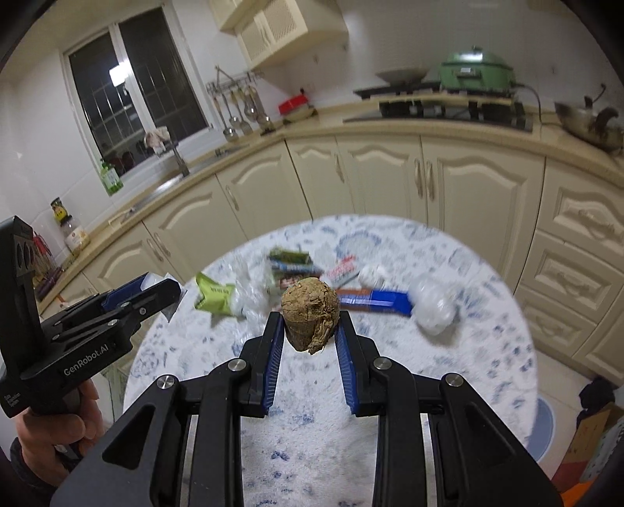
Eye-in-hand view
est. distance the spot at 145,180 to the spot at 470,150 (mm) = 1821
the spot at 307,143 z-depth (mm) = 1113
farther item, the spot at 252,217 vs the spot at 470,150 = spot at 252,217
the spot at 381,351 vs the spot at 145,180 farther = spot at 145,180
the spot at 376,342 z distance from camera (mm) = 244
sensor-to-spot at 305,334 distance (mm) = 113
